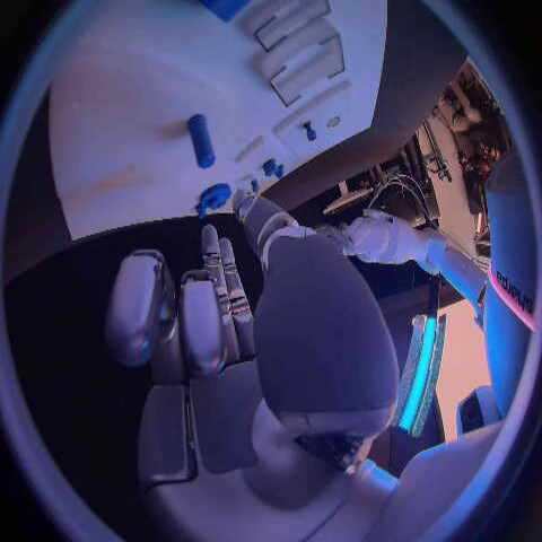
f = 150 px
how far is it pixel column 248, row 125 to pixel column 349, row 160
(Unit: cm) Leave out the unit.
37.8
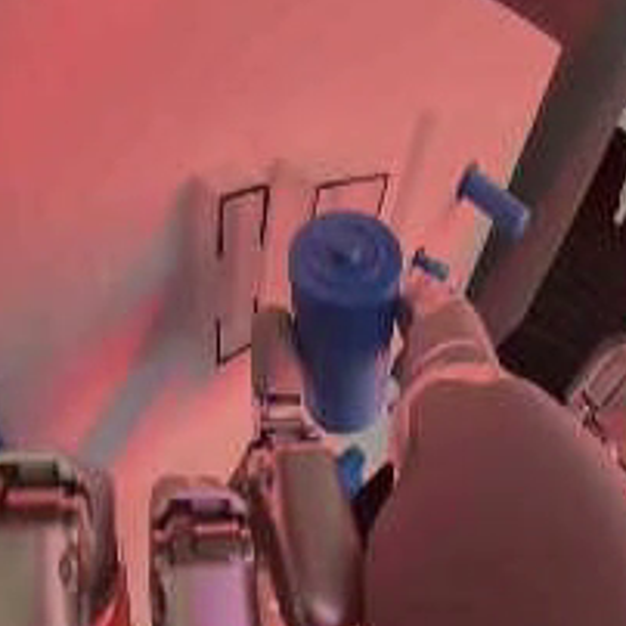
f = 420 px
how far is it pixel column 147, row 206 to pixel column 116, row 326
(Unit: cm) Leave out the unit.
3.2
